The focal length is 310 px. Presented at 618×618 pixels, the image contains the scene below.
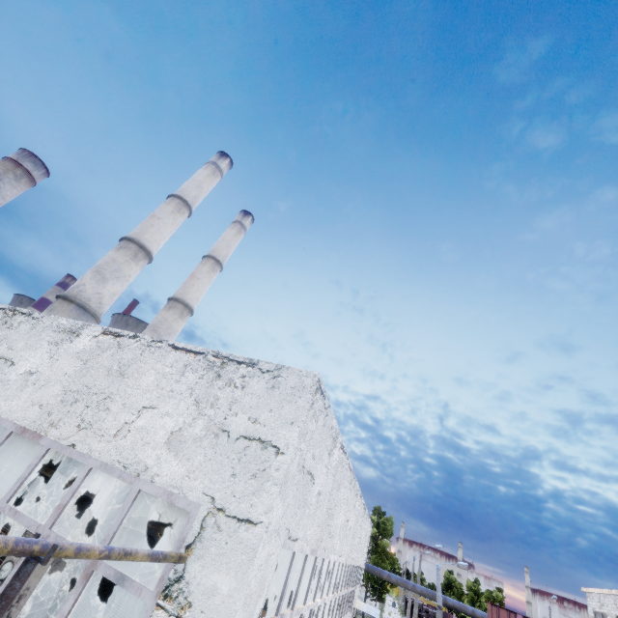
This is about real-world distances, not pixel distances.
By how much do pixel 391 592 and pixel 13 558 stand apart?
33593 millimetres

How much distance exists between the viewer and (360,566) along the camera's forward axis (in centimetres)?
2089

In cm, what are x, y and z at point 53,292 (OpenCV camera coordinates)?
(-6535, -432, 7906)

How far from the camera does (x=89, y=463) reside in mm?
6074

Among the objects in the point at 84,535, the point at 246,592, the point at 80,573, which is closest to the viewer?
the point at 246,592

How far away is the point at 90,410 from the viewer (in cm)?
684

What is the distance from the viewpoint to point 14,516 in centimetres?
570

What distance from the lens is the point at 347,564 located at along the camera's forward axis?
47.7ft

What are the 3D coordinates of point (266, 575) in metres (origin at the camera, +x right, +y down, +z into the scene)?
(-0.70, 4.35, 5.04)

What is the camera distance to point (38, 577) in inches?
198

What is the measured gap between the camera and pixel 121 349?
310 inches

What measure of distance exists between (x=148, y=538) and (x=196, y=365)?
8.98m

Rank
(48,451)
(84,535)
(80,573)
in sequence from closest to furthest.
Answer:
(48,451), (80,573), (84,535)

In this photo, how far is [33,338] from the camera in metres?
8.82

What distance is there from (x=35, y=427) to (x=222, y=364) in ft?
14.2

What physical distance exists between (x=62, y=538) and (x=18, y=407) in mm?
3651

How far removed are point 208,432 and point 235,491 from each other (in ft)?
4.14

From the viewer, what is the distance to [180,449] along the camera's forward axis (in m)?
5.86

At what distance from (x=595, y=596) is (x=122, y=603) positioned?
50.1m

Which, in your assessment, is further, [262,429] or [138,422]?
[138,422]

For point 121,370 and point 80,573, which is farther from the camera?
point 80,573

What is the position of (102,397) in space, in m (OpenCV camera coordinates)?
(-4.67, 2.00, 7.00)

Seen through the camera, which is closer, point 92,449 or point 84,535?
point 92,449
